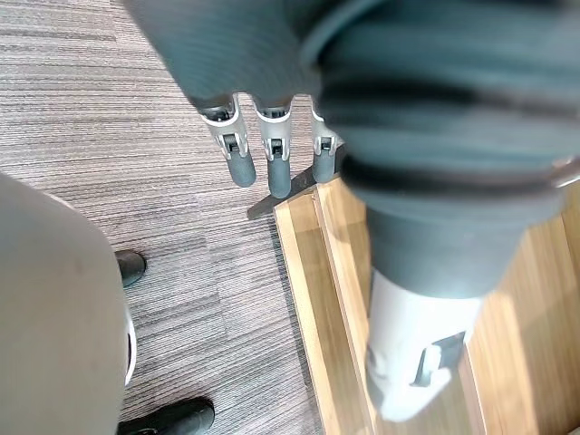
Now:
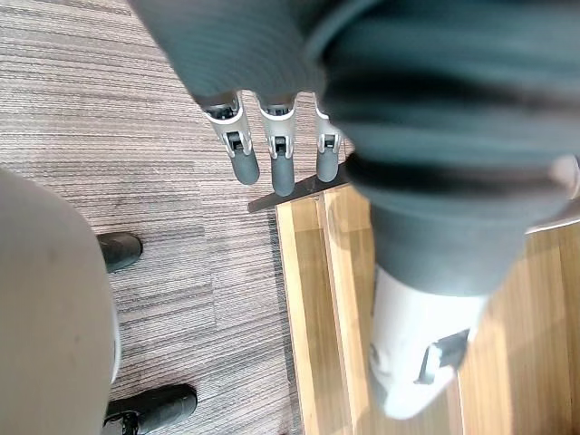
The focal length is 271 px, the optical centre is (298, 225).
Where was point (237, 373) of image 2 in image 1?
[253, 381]
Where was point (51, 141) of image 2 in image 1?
[48, 169]
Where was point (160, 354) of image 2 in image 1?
[173, 369]
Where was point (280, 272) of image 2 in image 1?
[285, 276]
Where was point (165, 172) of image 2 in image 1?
[162, 188]
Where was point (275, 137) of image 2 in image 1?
moved
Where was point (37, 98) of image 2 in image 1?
[32, 128]
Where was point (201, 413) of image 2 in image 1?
[220, 425]
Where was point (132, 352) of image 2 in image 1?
[145, 369]
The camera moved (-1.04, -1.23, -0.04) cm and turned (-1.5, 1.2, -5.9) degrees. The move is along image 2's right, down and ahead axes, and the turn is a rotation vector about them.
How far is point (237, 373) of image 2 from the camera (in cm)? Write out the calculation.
In image 1: (253, 381)
Lens distortion: small
With the camera's turn undone = (253, 381) rotated by (1.5, -1.2, 5.9) degrees = (233, 367)
Parallax in y = 367 − 373 = -6 px, too small to triangulate
Depth ≈ 55.5 cm
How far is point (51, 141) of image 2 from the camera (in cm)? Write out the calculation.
In image 1: (48, 169)
Lens distortion: small
With the camera's turn undone = (48, 169) rotated by (1.5, -1.2, 5.9) degrees = (43, 134)
Parallax in x = 43 − 51 = -8 px, too small to triangulate
Depth ≈ 42.9 cm
